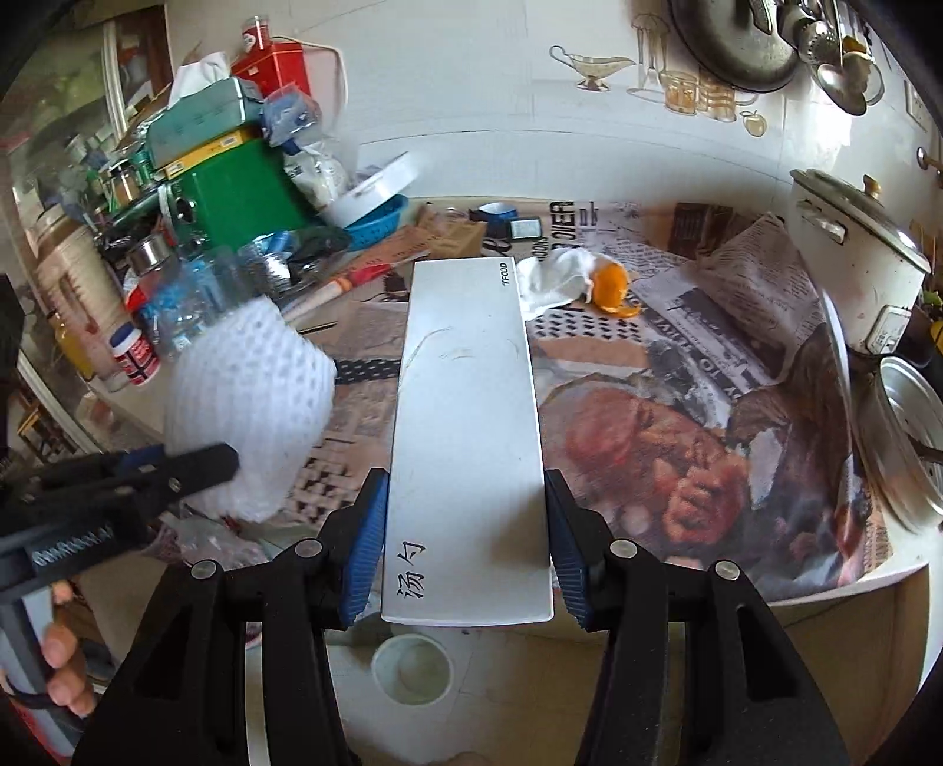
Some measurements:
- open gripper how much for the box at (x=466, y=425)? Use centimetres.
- Approx. 5.1 cm.
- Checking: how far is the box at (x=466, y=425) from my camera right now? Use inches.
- Approx. 4.9 in.
